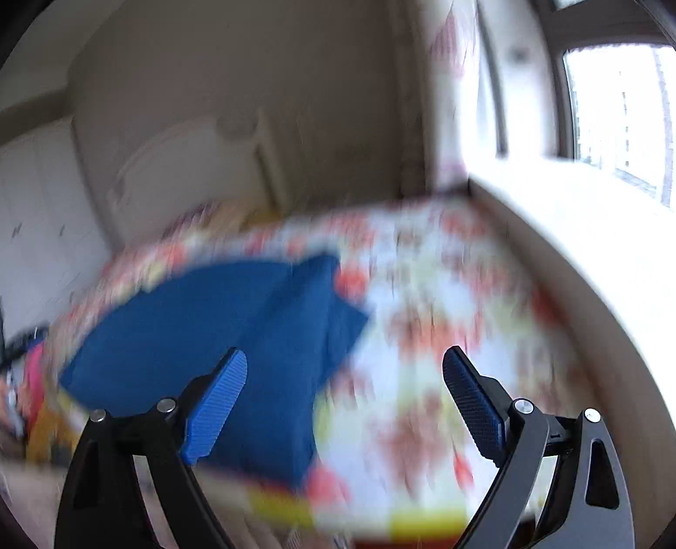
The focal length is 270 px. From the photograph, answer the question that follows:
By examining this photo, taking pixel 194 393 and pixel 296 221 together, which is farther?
pixel 296 221

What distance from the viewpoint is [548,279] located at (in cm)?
25.1

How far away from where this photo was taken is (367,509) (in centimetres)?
13.6

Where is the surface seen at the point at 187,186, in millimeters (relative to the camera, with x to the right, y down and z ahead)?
(-910, -532, 1386)

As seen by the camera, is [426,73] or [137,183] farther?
[137,183]

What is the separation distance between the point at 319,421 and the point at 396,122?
1250 millimetres

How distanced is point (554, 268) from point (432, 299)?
158mm

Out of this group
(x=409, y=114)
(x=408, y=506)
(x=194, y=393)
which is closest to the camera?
(x=194, y=393)

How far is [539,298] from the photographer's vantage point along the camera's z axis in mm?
255

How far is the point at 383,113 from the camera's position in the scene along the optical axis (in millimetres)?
1080

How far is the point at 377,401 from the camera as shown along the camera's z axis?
0.217m

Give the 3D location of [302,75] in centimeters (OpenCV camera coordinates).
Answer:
(-17.3, -95.0, 102.3)

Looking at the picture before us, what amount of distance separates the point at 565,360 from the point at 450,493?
0.164 metres

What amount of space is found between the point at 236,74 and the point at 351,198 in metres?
0.923

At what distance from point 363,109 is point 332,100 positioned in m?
0.153

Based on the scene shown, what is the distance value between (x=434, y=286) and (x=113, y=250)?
2.561 m

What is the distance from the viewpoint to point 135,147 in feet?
4.226

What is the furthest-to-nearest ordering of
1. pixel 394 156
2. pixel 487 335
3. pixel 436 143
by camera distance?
pixel 394 156, pixel 436 143, pixel 487 335

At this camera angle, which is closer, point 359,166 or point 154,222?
point 359,166

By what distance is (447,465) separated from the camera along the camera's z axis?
0.152 m

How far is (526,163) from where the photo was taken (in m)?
0.538

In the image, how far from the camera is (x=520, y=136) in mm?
602

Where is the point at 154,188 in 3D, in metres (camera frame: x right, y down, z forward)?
(-1.209, -0.574, 1.411)
